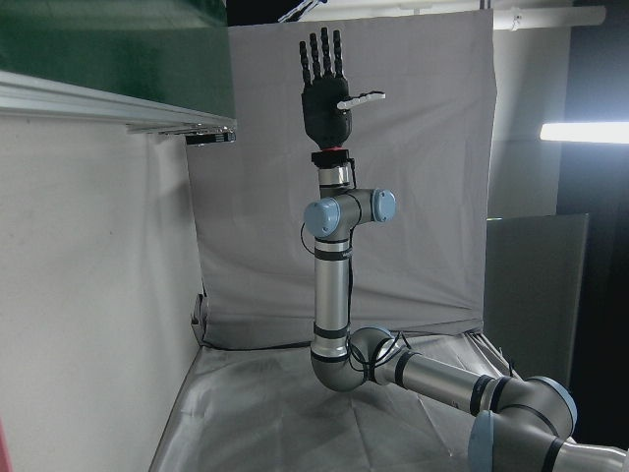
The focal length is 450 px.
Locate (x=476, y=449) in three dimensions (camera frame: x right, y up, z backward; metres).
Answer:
(0.281, -0.375, -0.793)

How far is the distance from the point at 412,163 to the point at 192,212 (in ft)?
2.299

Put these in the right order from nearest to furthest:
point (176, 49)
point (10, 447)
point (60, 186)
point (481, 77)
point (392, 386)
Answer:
point (10, 447), point (176, 49), point (60, 186), point (392, 386), point (481, 77)

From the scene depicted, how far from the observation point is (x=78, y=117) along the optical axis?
335 mm

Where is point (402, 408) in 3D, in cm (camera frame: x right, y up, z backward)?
(22.0, -43.8, -115.0)

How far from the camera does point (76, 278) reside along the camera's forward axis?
0.682 m

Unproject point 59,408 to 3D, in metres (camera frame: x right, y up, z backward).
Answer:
(-0.349, -0.235, -0.615)

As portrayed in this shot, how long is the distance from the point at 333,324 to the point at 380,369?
17.9cm

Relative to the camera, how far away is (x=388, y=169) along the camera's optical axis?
4.616 ft

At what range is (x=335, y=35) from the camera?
1037 mm

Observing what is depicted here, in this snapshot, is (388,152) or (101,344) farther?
(388,152)

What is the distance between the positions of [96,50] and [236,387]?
103.9cm

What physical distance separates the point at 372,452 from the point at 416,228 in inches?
27.59

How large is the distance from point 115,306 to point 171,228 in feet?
1.326

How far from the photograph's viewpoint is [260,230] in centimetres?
144.1

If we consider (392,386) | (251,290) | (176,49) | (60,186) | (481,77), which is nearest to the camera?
(176,49)

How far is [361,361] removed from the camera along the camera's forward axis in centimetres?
105.5

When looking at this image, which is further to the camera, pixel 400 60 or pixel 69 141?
pixel 400 60

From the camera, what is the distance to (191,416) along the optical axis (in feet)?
3.609

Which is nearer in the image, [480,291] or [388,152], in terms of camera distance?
[388,152]

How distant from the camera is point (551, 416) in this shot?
82.2 cm

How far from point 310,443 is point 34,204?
0.775 metres

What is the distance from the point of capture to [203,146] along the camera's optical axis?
4.510 ft
